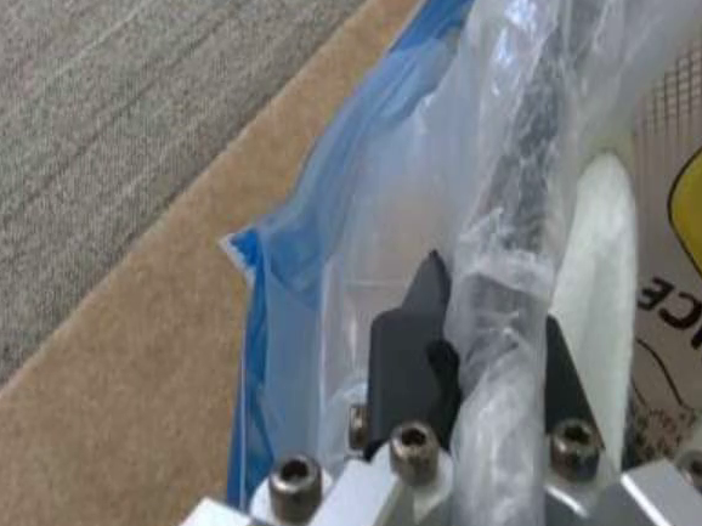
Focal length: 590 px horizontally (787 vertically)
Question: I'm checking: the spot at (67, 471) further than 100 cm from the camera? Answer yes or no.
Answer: No

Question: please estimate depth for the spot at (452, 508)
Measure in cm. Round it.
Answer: 9 cm

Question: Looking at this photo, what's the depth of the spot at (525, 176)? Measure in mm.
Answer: 116 mm

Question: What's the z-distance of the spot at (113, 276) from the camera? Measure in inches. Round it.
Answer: 20 in

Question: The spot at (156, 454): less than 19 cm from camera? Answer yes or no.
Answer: No

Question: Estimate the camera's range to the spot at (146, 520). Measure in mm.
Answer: 418 mm

